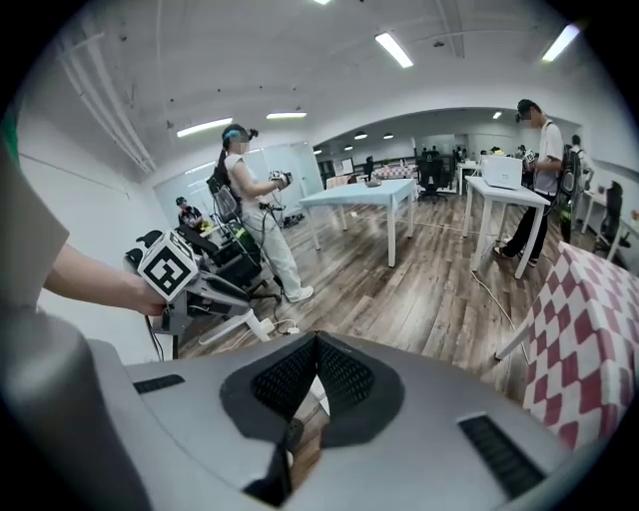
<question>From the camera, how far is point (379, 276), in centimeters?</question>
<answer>Somewhere near 139.6 centimeters.</answer>
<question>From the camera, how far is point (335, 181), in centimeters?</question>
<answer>Somewhere near 393.5 centimeters.</answer>
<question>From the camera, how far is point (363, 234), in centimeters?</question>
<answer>Somewhere near 224.7 centimeters.</answer>
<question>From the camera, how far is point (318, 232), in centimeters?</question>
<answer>Somewhere near 283.1 centimeters.</answer>
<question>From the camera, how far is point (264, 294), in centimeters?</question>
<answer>Somewhere near 146.2 centimeters.</answer>
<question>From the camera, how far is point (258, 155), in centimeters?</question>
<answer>Somewhere near 378.6 centimeters.</answer>
